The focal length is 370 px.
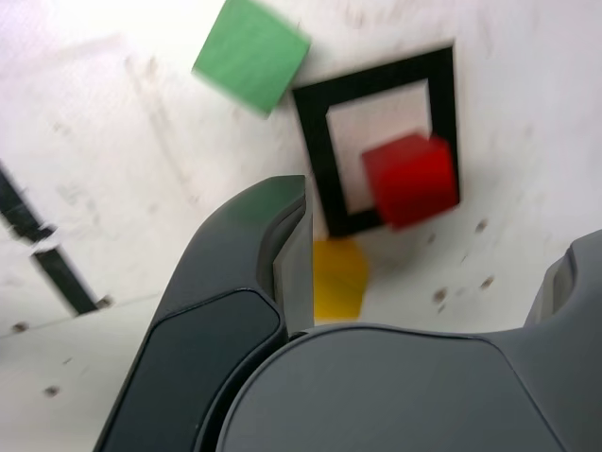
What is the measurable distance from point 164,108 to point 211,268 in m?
0.147

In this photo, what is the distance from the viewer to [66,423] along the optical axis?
0.297 meters

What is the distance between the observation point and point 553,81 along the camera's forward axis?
21.8 centimetres

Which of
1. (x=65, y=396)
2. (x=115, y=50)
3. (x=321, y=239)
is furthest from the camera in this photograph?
(x=65, y=396)

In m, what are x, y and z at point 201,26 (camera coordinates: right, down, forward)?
(-0.049, -0.100, 0.182)

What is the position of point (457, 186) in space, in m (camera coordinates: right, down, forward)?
(0.103, -0.026, 0.242)

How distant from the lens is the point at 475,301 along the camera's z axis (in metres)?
0.286

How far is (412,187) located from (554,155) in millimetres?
121

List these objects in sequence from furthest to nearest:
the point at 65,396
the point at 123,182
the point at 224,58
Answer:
the point at 65,396 > the point at 123,182 > the point at 224,58

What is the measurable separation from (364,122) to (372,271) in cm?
10.6

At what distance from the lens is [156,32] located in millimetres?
182

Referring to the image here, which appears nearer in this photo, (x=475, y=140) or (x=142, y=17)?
(x=142, y=17)

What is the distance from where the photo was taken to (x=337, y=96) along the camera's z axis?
0.679ft

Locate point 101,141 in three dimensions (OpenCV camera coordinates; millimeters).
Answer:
(-111, -47, 203)

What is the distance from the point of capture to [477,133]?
22.7cm

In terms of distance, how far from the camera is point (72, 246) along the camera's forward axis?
0.751ft

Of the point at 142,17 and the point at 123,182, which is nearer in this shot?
the point at 142,17

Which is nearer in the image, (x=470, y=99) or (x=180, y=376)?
(x=180, y=376)

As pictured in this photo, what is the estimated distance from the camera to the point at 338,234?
0.809 ft

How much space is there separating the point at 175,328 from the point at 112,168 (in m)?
0.172

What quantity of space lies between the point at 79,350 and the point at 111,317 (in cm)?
4.0

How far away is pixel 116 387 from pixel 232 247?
0.266 m

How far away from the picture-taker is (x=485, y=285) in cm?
28.0
